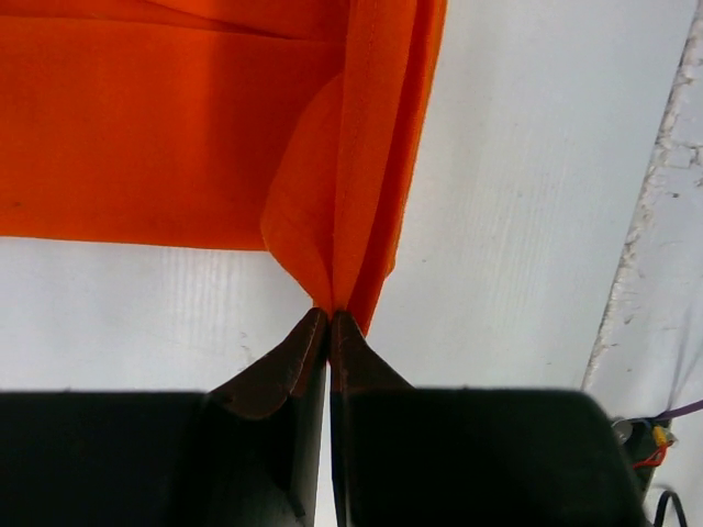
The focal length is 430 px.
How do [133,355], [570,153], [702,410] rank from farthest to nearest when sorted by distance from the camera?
[702,410], [570,153], [133,355]

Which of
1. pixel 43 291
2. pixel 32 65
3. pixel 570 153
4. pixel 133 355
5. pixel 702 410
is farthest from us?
pixel 702 410

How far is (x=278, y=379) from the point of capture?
0.282 feet

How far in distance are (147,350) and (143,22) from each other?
0.190 m

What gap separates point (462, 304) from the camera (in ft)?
1.057

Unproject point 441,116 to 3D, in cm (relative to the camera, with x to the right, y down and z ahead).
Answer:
(6.0, -9.8, 27.4)

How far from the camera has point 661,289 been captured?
366 millimetres

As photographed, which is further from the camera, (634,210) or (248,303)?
(634,210)

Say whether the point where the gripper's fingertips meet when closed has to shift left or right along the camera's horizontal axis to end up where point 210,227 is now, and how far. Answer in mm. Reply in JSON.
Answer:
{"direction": "left", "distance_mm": 76}

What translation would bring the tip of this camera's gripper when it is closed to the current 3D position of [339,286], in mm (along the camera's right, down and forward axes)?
(3, -11, 3)

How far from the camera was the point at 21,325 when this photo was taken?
0.253 metres

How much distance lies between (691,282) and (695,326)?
0.161ft

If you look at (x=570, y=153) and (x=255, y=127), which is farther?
(x=570, y=153)

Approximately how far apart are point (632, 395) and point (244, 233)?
0.384m

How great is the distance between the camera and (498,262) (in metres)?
0.318

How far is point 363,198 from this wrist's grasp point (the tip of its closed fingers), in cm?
4.6

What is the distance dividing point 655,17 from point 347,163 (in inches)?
10.88

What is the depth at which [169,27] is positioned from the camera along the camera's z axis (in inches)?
8.58

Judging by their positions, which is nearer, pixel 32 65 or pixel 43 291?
pixel 32 65

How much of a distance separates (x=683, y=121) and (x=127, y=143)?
382mm

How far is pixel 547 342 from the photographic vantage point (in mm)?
354

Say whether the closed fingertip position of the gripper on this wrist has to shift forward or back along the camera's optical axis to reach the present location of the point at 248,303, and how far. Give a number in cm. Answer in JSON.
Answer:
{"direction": "forward", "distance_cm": 13.3}

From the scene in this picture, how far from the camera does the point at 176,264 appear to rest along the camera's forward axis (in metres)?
0.264

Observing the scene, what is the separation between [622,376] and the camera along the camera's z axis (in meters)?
0.387

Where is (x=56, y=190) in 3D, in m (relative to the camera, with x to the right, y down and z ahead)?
(-0.159, -0.044, 0.232)

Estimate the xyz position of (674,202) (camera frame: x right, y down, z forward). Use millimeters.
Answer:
(262, -54, 339)

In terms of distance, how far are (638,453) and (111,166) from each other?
49.6 cm
